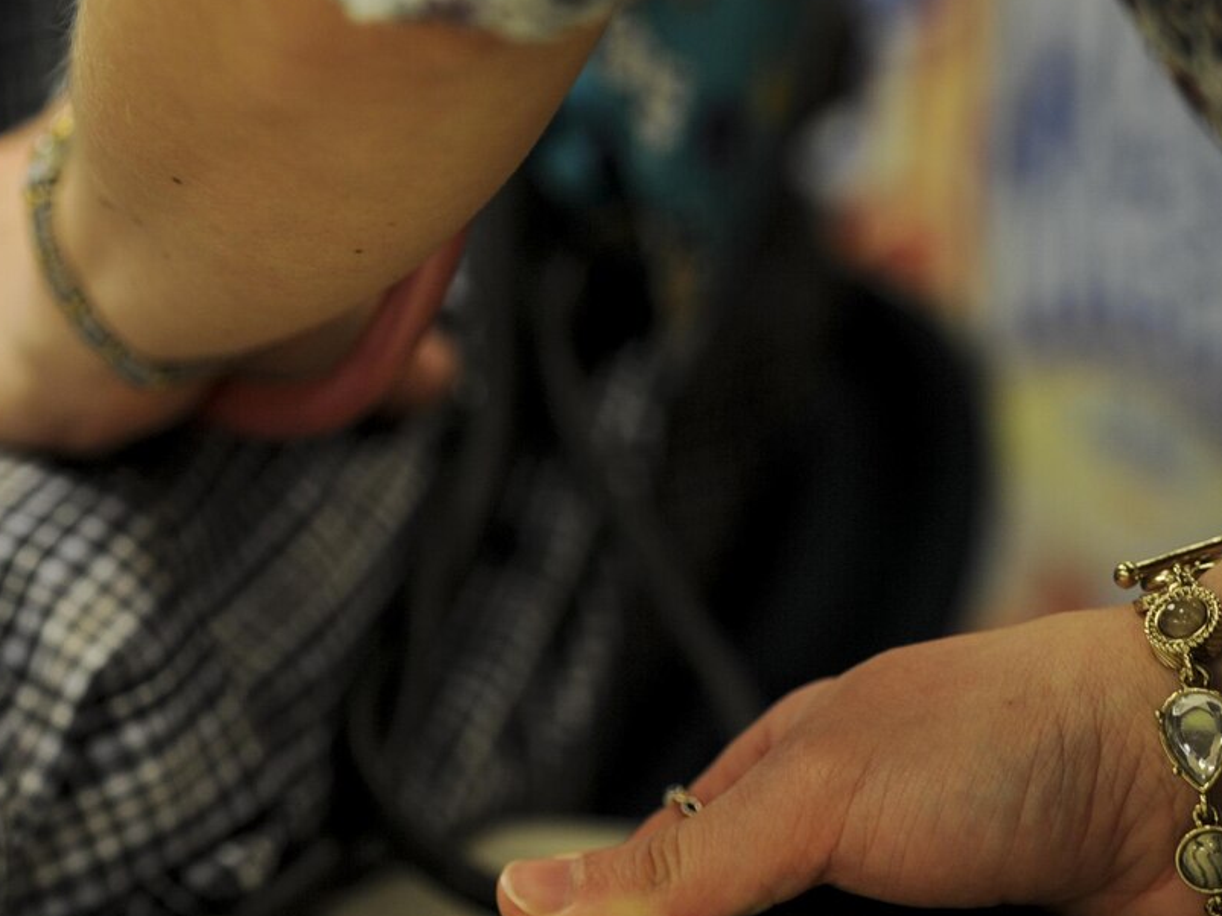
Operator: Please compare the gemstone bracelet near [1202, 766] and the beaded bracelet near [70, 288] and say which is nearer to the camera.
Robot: gemstone bracelet
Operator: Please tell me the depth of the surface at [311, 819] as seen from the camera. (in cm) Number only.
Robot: 60.0
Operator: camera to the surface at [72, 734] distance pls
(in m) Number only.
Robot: 0.557
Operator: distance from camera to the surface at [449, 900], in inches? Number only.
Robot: 22.7
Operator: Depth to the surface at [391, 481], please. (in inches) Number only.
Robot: 25.0
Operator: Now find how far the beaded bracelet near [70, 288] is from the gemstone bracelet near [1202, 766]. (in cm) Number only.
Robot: 20.3
